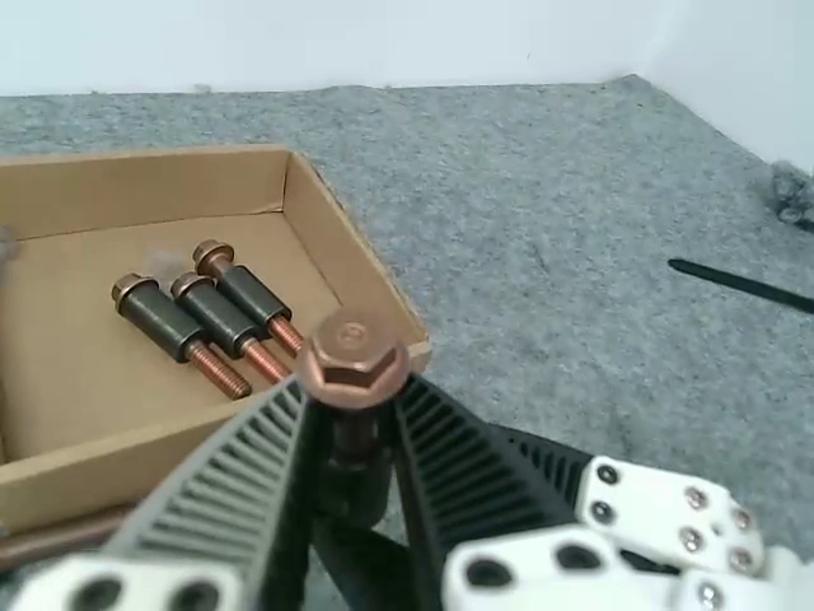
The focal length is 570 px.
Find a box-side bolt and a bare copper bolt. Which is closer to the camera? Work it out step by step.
Box-side bolt: at (140, 299), depth ≈ 25.0 cm
Bare copper bolt: at (213, 255), depth ≈ 28.1 cm
Comparison: 25.0 < 28.1
Closer: box-side bolt
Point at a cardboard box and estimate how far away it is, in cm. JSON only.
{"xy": [99, 413], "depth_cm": 22.3}
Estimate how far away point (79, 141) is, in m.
0.360
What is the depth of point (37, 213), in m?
0.275
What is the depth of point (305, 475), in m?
0.096
